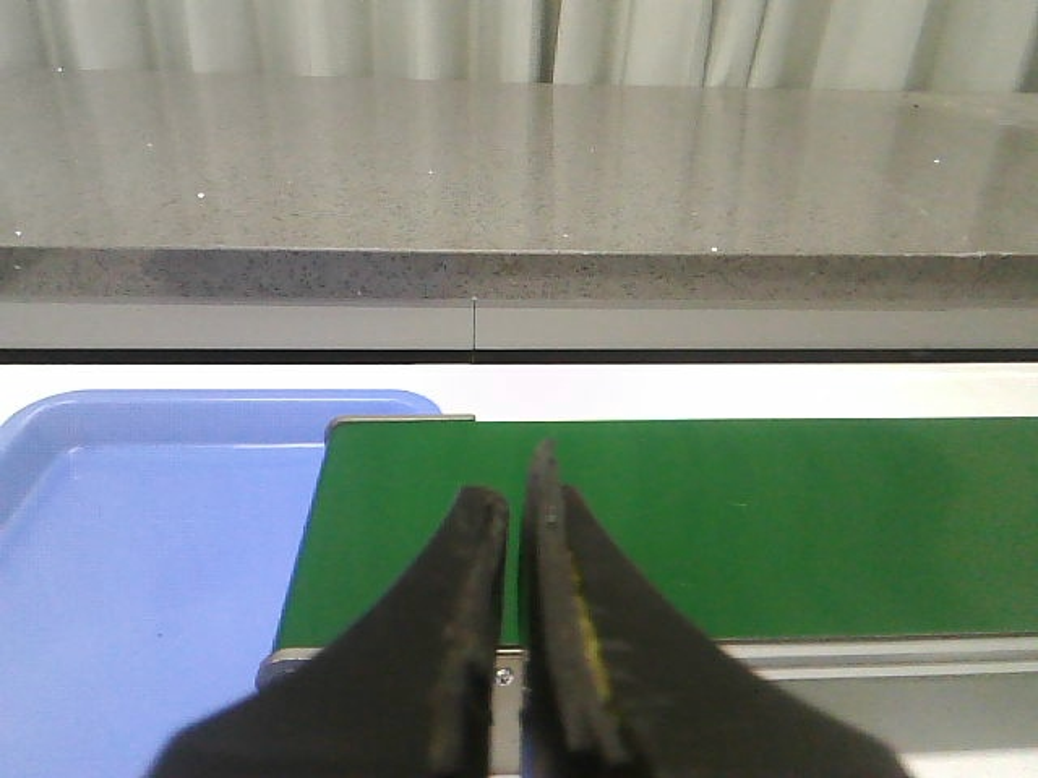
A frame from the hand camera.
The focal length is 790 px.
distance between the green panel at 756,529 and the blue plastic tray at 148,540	31.8 centimeters.
